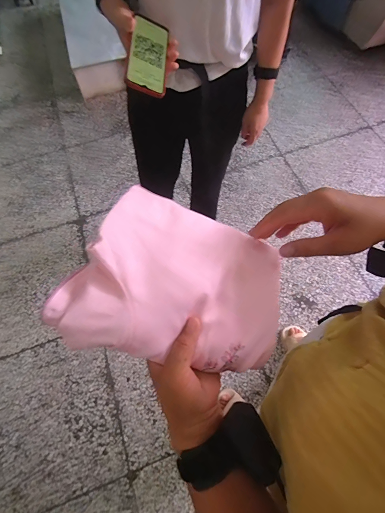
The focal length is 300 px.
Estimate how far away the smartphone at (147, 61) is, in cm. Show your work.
Opposite edges: (152, 21), (143, 93)
Physical size across the line of sight ≈ 13.6 cm
Apparent size = √((152 - 143)² + (93 - 21)²) = 73 px
Depth = focal length · physical size / apparent size = 300 · 13.6 / 73 = 55.9 cm
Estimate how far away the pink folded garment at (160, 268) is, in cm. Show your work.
Opposite edges: (74, 273), (268, 360)
Physical size across the line of sight ≈ 22.3 cm
Apparent size = √((268 - 74)² + (360 - 273)²) = 213 px
Depth = focal length · physical size / apparent size = 300 · 22.3 / 213 = 31.4 cm
